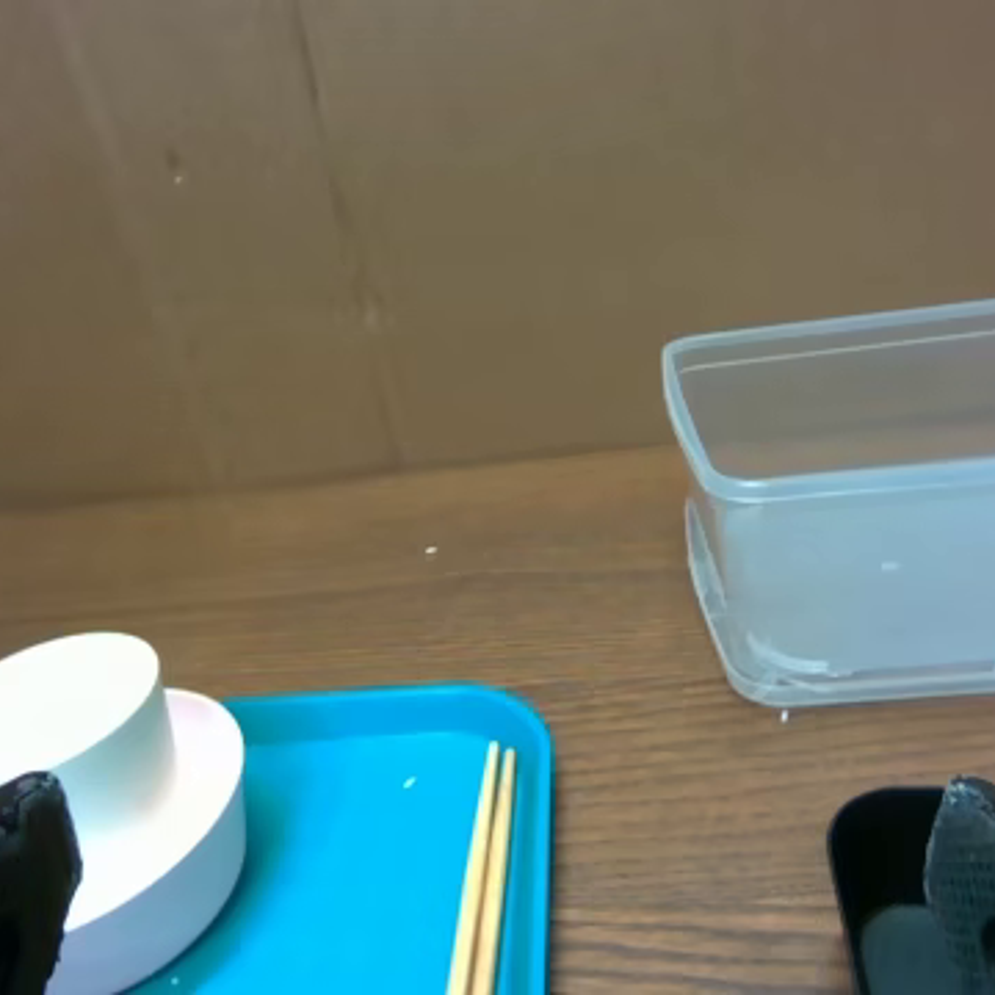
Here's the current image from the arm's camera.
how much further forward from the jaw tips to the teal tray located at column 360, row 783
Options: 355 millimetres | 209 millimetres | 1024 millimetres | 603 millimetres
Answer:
209 millimetres
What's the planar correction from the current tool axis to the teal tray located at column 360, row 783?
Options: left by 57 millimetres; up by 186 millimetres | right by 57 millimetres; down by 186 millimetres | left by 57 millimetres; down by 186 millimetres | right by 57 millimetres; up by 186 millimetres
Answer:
left by 57 millimetres; down by 186 millimetres
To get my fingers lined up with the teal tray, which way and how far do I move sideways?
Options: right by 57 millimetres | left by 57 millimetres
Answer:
left by 57 millimetres
